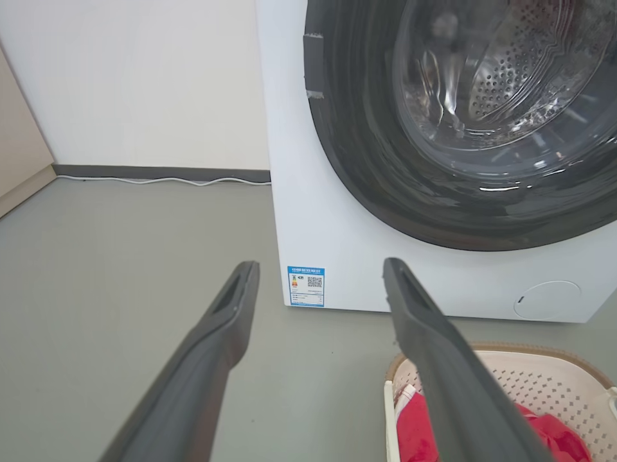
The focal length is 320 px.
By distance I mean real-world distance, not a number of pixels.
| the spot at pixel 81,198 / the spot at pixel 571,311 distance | 135.4 centimetres |
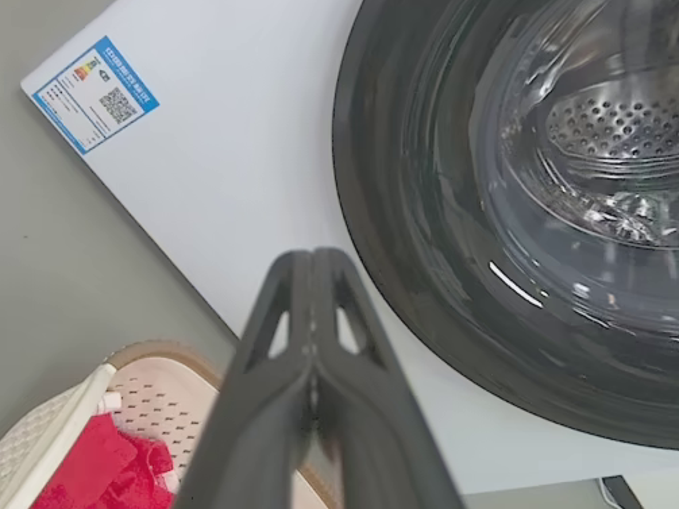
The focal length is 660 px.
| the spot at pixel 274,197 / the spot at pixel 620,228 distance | 27.7 centimetres |
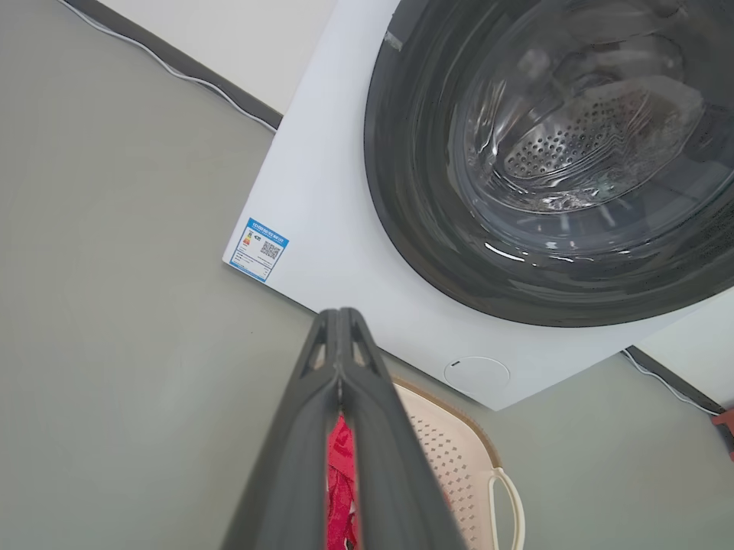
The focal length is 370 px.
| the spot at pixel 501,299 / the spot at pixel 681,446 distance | 118.8 centimetres |
